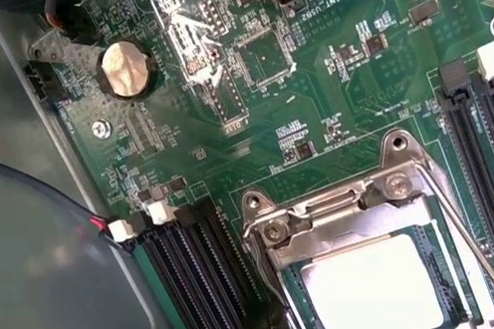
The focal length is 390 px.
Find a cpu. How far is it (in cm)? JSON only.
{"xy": [376, 290], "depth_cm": 14.4}
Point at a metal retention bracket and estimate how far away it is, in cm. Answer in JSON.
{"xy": [335, 215], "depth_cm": 14.2}
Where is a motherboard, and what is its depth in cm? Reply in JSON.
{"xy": [314, 97], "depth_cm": 13.8}
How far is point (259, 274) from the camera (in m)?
0.162
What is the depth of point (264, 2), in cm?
13.3
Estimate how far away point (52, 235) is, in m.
0.148
